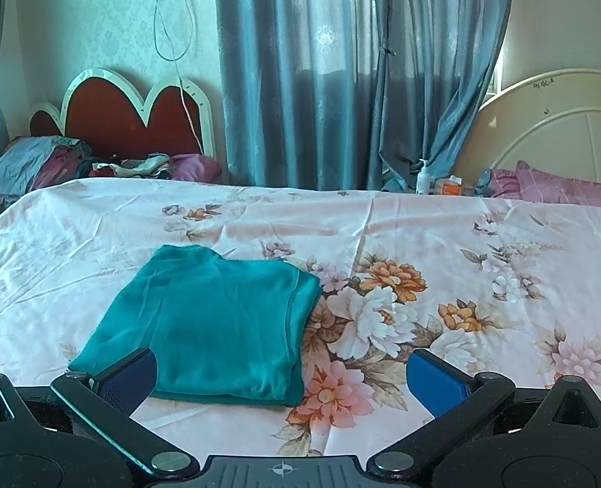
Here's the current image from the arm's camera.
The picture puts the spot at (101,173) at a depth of 1604 mm.
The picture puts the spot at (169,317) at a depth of 422 mm.
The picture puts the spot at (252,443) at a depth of 313 mm.
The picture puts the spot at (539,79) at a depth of 1414 mm.
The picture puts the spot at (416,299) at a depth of 494 mm.
